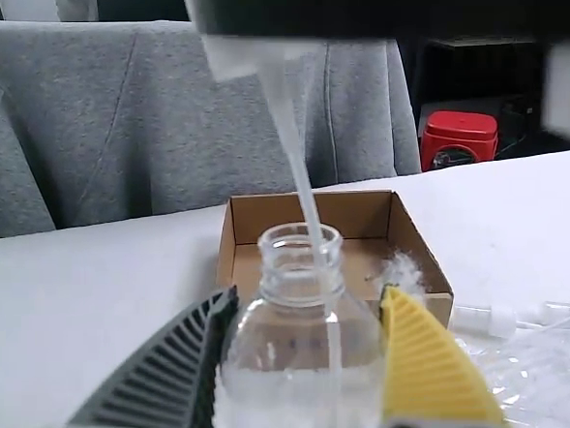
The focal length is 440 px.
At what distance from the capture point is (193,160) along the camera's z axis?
0.497 meters

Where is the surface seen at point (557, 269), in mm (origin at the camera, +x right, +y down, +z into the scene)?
(236, 48, 381)

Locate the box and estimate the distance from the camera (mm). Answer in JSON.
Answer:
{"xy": [360, 216], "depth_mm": 447}

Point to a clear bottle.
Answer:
(299, 338)

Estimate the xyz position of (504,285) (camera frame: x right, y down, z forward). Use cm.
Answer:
(18.3, 5.9, 36.7)

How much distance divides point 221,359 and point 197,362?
14 mm

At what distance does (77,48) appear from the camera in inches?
16.97

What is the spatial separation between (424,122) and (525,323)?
5.848 ft

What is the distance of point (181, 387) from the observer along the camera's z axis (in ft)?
0.293

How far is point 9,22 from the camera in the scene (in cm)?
42.6

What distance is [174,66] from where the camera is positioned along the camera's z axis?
447mm

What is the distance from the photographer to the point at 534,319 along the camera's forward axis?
1.085 ft

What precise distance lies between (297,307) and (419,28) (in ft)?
0.226

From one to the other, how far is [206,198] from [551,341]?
1.210ft

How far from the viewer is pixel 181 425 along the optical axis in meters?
0.082

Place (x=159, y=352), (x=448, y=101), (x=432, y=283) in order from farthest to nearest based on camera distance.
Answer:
(x=448, y=101)
(x=432, y=283)
(x=159, y=352)

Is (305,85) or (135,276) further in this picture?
(305,85)

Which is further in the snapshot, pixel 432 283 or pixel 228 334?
pixel 432 283

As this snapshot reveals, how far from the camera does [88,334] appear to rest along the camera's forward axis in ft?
1.106
